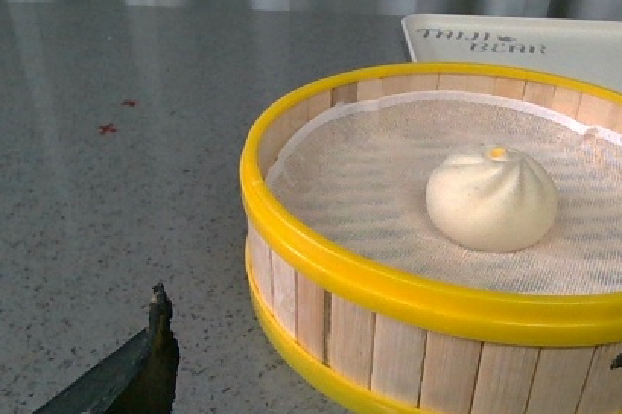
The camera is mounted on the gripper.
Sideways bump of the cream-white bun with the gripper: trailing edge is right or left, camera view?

left

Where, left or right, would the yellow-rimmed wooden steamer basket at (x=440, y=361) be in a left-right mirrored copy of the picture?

left

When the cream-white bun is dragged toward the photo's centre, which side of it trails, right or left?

right

